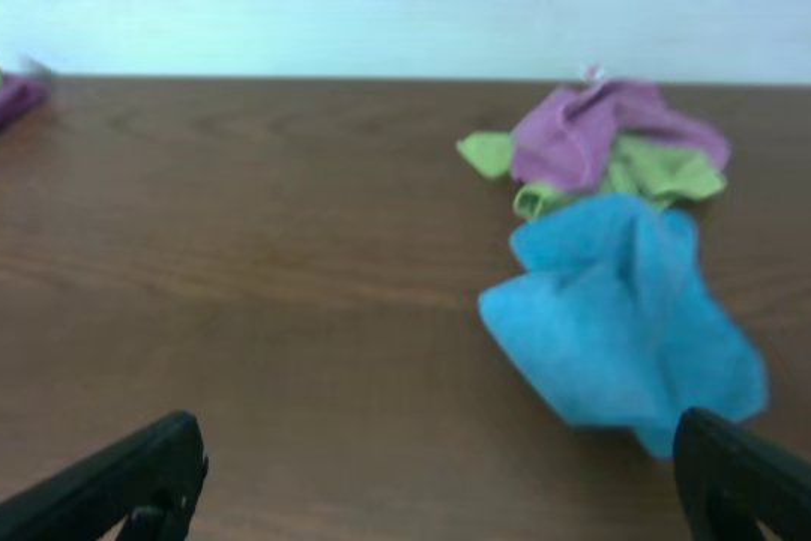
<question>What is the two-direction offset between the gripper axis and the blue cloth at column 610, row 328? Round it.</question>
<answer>right: 5 inches, down: 4 inches</answer>
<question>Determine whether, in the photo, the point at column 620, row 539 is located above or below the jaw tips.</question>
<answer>below</answer>
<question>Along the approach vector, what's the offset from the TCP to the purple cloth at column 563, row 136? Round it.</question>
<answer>13 inches</answer>
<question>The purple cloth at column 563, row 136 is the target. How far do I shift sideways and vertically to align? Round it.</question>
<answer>right: 4 inches, up: 0 inches</answer>
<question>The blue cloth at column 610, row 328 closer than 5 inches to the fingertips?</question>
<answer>no</answer>
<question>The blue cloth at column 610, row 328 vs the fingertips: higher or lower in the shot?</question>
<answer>higher</answer>
